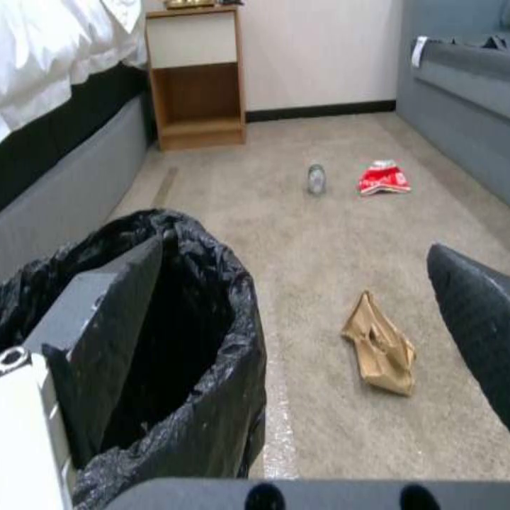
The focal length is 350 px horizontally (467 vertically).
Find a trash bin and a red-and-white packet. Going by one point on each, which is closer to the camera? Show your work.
Trash bin: pixel (187, 416), depth: about 20.2 cm
Red-and-white packet: pixel (382, 176), depth: about 116.5 cm
Depths: 20.2 < 116.5
Closer: trash bin
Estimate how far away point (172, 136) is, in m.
1.61
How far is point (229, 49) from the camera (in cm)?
148.1
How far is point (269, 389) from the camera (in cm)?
60.2
